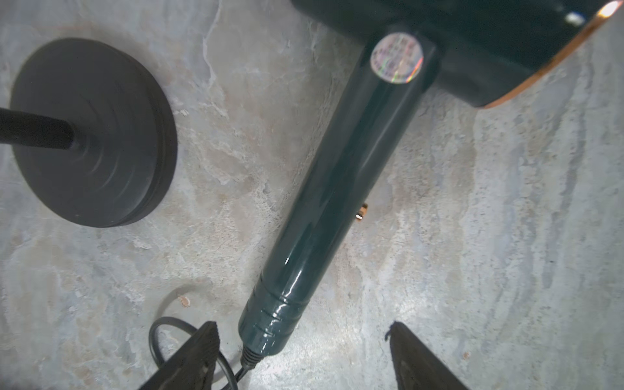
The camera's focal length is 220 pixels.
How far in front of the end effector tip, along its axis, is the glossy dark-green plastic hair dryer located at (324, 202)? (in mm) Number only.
35
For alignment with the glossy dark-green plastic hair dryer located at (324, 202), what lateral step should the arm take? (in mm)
right: 10
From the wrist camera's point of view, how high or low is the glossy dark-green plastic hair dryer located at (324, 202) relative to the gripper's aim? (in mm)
up: 41
